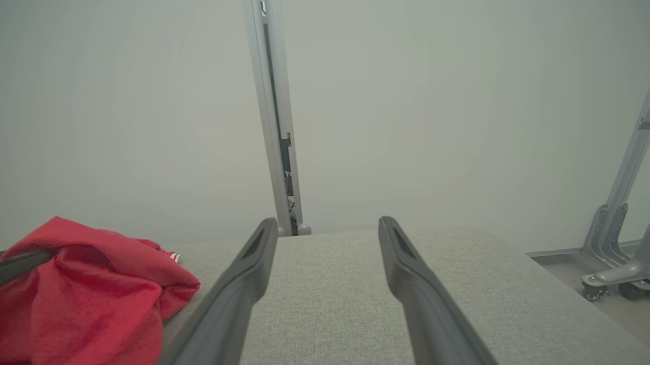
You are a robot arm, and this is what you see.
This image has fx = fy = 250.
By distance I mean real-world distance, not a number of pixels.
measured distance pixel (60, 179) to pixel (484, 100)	1085 millimetres
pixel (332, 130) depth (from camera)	622 millimetres
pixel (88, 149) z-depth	596 millimetres
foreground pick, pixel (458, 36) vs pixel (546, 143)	pixel (458, 36)
